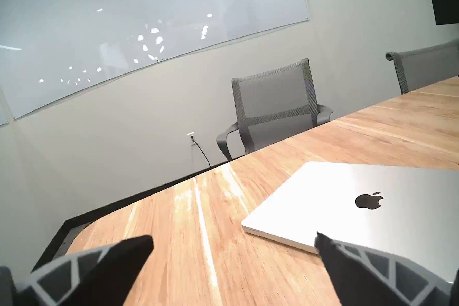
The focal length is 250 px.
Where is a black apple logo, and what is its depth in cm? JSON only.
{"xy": [364, 200], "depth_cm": 34.3}
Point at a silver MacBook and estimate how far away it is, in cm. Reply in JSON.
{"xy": [430, 216], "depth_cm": 27.3}
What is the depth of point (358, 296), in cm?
7.8
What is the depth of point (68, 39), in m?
1.956
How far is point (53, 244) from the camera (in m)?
2.188
